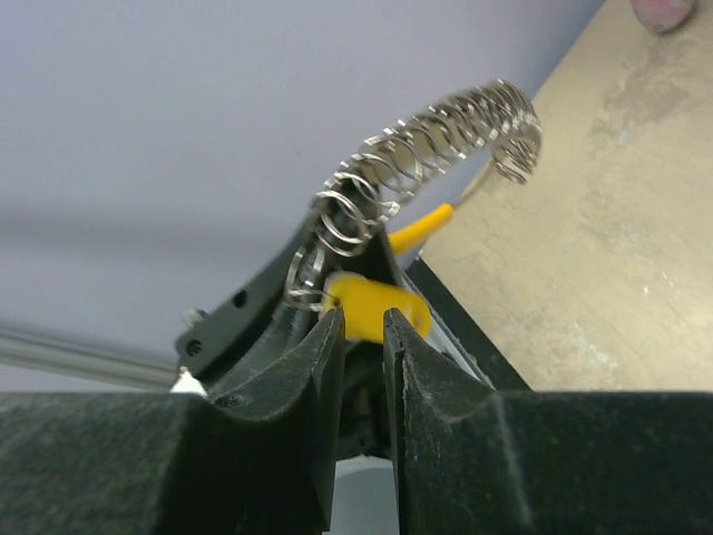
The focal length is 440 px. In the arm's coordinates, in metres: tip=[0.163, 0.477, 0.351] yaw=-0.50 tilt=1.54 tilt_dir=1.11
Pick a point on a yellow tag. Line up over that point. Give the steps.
Yellow tag: pixel (364, 300)
Going straight down, the gripper lands at: (702, 462)
Error right in the picture: about -0.010 m
Error up in the picture: about 0.017 m
Picture right, in the arm's axes = (cos(yaw), sin(yaw)) = (cos(-0.50), sin(-0.50)) = (0.878, -0.479)
Picture up, in the arm's axes = (-sin(yaw), cos(yaw)) = (0.479, 0.878)
Move = error right * picture right + error up * picture up = -0.010 * (0.878, -0.479) + 0.017 * (0.479, 0.878) = (-0.001, 0.020) m
New position = tip + move = (0.163, 0.477) + (-0.001, 0.020) = (0.162, 0.497) m
Length of the move = sqrt((-0.001)^2 + 0.020^2) = 0.02002 m
Lined up before moving (within 0.02 m)? 0.02002 >= 0.02, so no
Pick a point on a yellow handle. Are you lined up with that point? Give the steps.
Yellow handle: pixel (407, 239)
Going straight down, the gripper lands at: (702, 462)
Error right in the picture: about -0.016 m
Error up in the picture: about 0.072 m
Picture right, in the arm's axes = (cos(yaw), sin(yaw)) = (cos(-0.50), sin(-0.50)) = (0.878, -0.479)
Picture up, in the arm's axes = (-sin(yaw), cos(yaw)) = (0.479, 0.878)
Move = error right * picture right + error up * picture up = -0.016 * (0.878, -0.479) + 0.072 * (0.479, 0.878) = (0.020, 0.071) m
New position = tip + move = (0.163, 0.477) + (0.020, 0.071) = (0.183, 0.548) m
Length of the move = sqrt(0.020^2 + 0.071^2) = 0.074 m
Lined up (within 0.02 m)? 0.074 >= 0.02, so no
